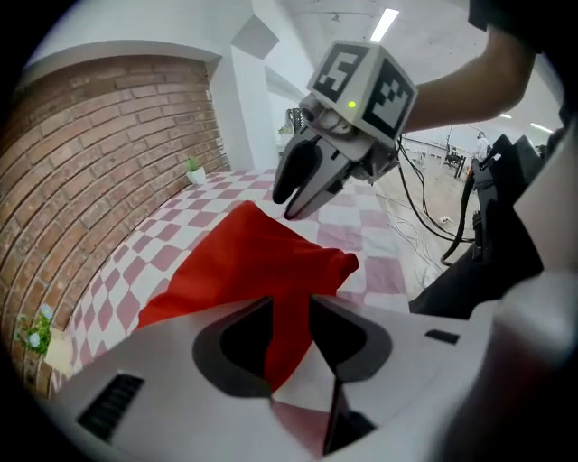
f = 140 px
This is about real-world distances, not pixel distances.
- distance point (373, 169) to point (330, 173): 4.5 centimetres
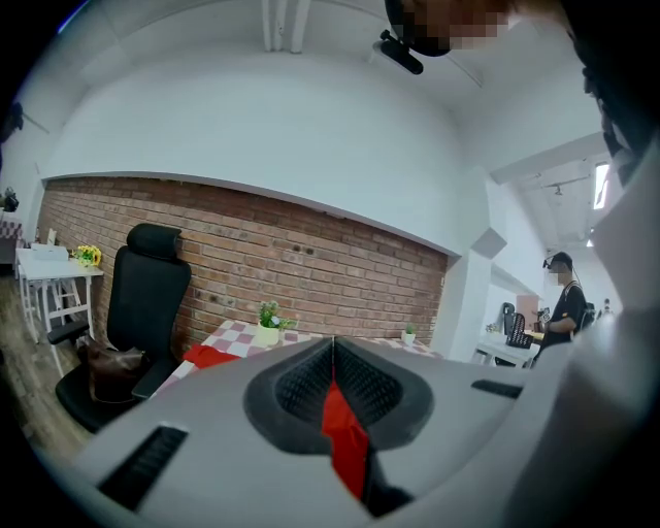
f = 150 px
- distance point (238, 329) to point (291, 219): 61.6 centimetres
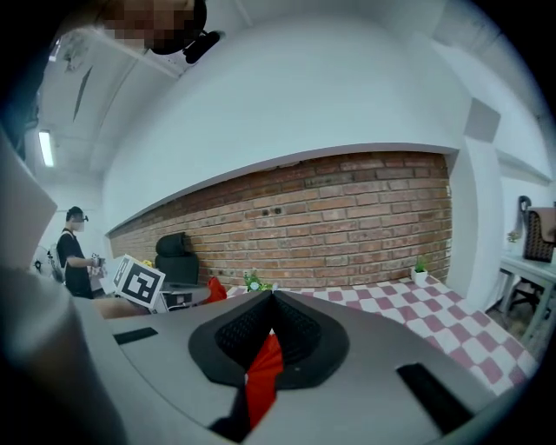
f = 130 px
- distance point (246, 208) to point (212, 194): 27.5 centimetres
